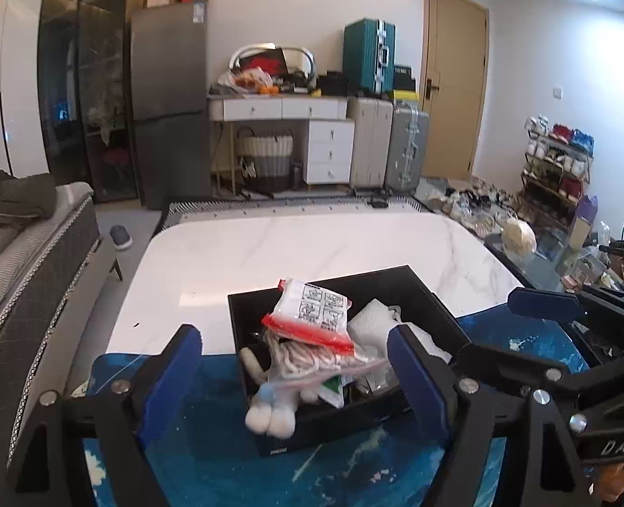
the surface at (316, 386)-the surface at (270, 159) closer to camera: the surface at (316, 386)
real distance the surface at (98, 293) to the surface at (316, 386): 114 centimetres
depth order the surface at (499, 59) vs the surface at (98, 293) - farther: the surface at (499, 59)
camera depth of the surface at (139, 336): 25 centimetres
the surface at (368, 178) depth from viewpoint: 207 centimetres
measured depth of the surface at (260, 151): 184 centimetres
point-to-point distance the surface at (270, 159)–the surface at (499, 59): 280 centimetres
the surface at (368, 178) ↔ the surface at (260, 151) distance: 82 centimetres
